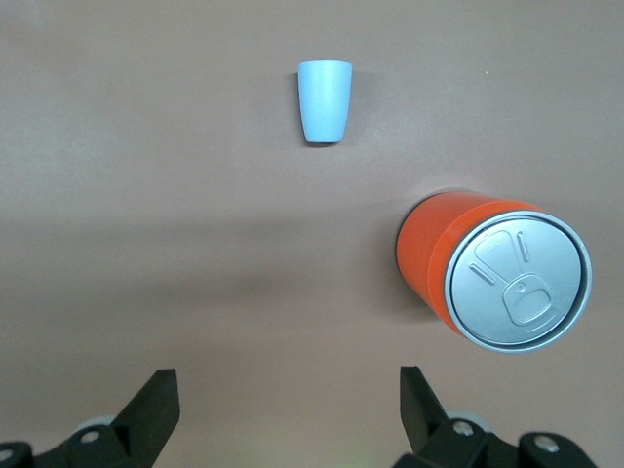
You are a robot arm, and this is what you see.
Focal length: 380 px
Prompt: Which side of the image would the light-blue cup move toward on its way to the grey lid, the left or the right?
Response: Right

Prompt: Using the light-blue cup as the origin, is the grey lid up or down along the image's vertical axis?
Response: Down

